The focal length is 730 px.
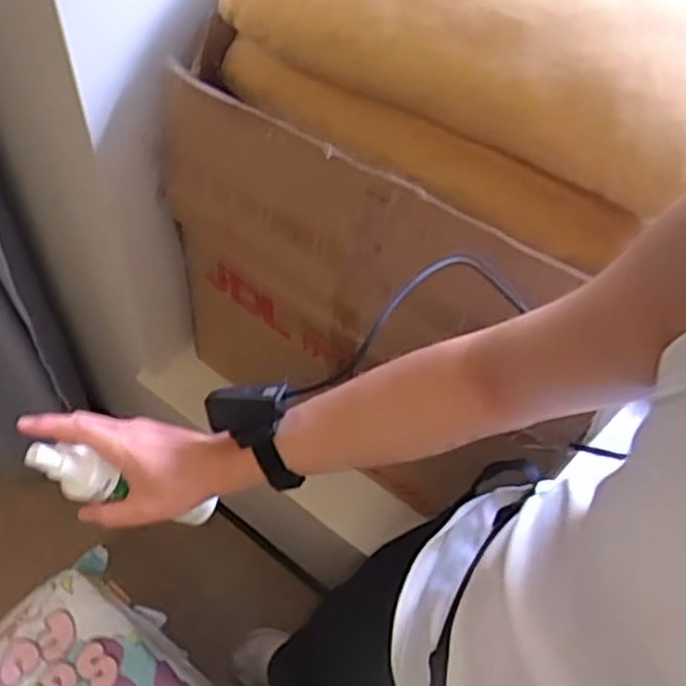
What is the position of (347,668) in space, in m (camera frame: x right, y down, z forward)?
(0.003, 0.536, 1.219)

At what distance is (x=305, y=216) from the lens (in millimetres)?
848

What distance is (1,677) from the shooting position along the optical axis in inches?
38.65

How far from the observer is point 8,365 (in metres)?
1.251

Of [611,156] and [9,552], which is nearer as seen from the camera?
[611,156]

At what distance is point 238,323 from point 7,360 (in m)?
0.457

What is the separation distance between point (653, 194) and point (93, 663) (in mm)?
916

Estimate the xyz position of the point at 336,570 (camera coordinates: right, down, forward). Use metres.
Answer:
(-0.017, 0.477, 1.546)

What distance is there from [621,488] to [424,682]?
28.4cm

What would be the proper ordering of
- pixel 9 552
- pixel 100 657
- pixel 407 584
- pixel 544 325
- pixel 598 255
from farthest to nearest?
1. pixel 9 552
2. pixel 100 657
3. pixel 598 255
4. pixel 407 584
5. pixel 544 325

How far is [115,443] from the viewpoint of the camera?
58.5 cm

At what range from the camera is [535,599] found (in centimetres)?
43.7

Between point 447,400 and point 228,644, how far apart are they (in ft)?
3.853

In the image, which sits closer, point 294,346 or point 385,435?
point 385,435

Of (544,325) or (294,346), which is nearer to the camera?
(544,325)

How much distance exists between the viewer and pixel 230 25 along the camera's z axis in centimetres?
83.5

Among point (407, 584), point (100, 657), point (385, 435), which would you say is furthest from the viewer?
point (100, 657)

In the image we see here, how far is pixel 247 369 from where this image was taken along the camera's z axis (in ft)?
3.856

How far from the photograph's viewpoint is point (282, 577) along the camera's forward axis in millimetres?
1584

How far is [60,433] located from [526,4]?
22.52 inches

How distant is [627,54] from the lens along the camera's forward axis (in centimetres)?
67.5

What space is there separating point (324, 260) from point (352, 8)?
286mm

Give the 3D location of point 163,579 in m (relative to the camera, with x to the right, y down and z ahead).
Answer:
(-0.380, 0.496, 1.514)
